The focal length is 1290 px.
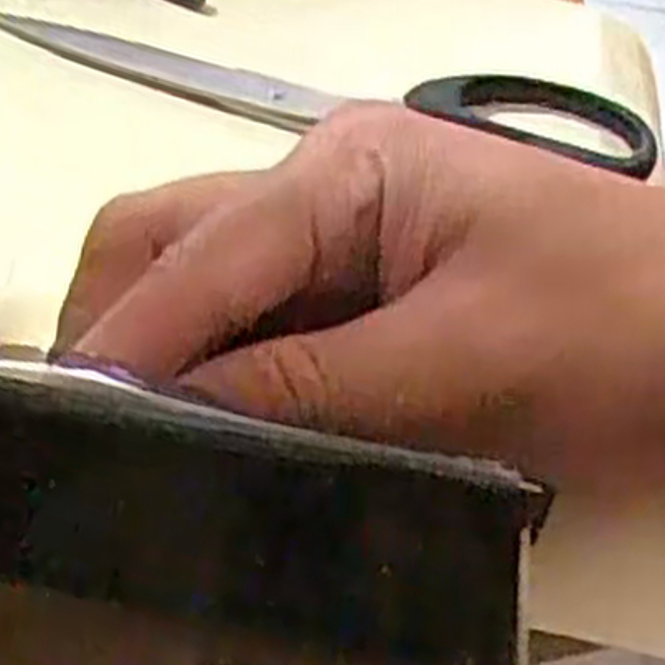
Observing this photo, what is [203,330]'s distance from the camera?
0.781 ft

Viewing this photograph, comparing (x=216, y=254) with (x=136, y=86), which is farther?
(x=136, y=86)

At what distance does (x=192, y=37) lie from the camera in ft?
1.310

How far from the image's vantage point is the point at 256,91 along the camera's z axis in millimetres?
363

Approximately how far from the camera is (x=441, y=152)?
247 mm

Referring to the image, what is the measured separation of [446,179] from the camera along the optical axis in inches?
9.58

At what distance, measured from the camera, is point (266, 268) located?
24.2 centimetres

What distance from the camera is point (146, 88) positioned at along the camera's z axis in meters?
0.371

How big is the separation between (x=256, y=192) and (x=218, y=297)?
0.084ft

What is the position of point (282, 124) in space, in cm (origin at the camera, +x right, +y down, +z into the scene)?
(-1.4, -5.9, 36.4)

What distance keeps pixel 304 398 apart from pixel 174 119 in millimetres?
165

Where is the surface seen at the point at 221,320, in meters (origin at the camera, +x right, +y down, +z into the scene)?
(-0.020, -0.002, 0.239)

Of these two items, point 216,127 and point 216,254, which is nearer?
point 216,254

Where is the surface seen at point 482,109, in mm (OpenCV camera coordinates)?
(43, -64, 373)

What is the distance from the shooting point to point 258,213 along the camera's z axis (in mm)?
248

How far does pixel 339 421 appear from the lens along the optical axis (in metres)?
0.236

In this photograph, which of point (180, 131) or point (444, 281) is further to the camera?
point (180, 131)

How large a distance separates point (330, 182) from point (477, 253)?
3.1 cm
